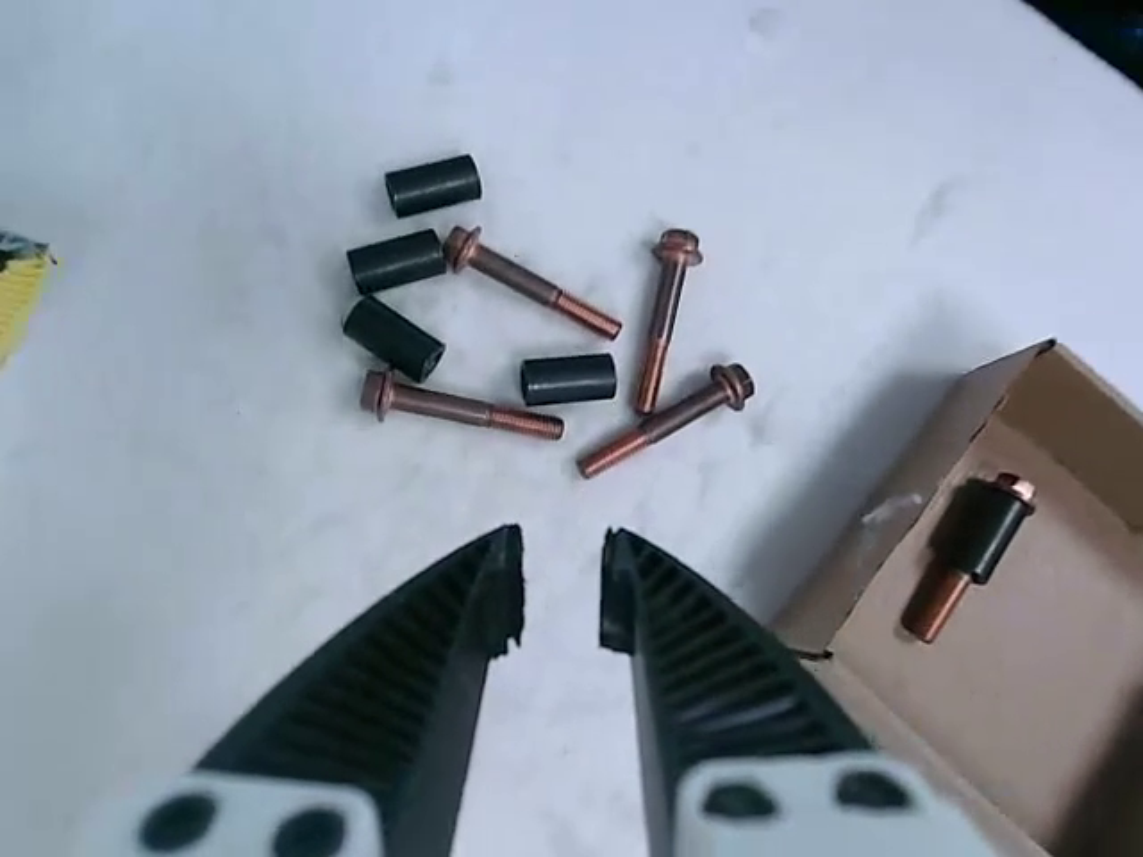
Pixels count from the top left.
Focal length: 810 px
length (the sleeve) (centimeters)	3.6
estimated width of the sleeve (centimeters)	1.7
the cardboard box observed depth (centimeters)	31.6
